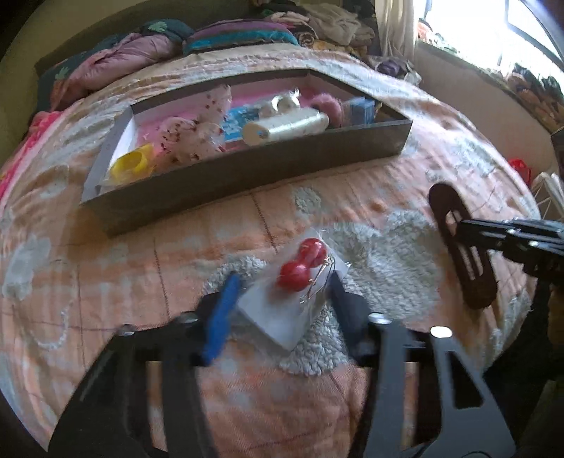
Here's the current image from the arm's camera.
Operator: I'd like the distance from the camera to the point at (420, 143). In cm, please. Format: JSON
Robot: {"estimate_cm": 21.9}
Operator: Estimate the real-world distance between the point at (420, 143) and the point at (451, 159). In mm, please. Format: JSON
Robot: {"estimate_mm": 50}
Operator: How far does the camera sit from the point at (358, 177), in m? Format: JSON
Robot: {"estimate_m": 0.175}
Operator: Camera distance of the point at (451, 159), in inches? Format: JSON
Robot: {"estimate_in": 8.2}
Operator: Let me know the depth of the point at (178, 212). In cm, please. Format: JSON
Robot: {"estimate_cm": 14.6}
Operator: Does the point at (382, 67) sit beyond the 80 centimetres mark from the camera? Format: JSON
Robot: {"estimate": true}
